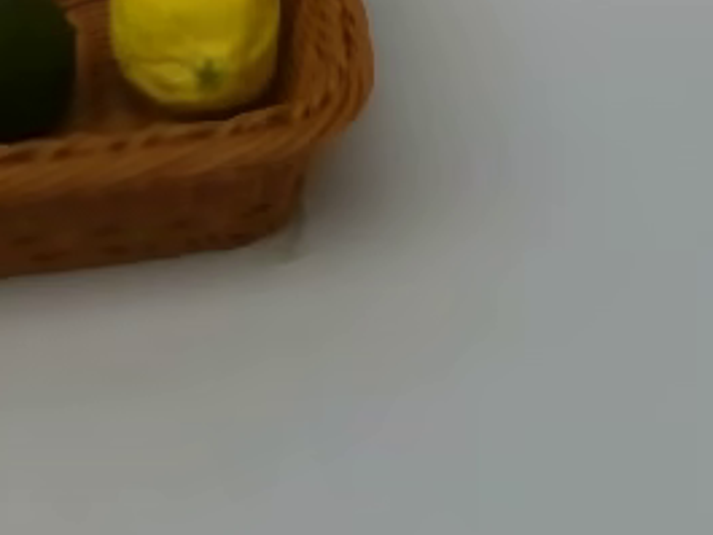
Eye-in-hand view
1. More than 0.3m between the camera and the surface at (x=668, y=17)?
Yes.
2. the surface at (x=523, y=415) or the surface at (x=671, y=108) nearer to camera
The surface at (x=523, y=415).
3. What distance separates the surface at (x=297, y=302) from the surface at (x=668, y=17) (metres)?
0.207m.
